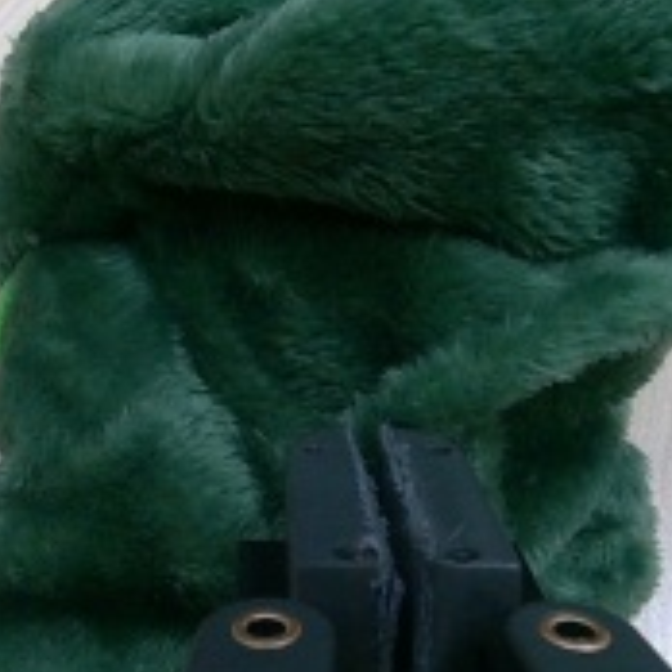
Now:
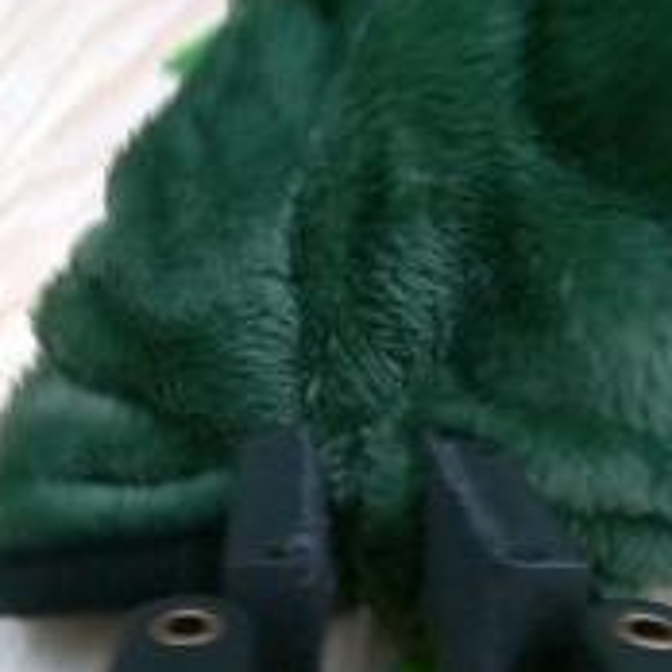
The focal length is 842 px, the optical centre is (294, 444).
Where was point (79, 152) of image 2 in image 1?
hidden
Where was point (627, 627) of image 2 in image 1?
on the gripper
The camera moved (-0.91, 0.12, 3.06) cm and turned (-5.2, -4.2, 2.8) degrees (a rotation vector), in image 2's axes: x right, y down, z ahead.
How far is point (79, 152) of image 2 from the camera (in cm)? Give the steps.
In image 1: hidden, so can't triangulate
Depth ≈ 18.7 cm
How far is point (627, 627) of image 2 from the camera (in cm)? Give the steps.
In image 1: it moves with the camera, so can't triangulate
Depth ≈ 7.2 cm
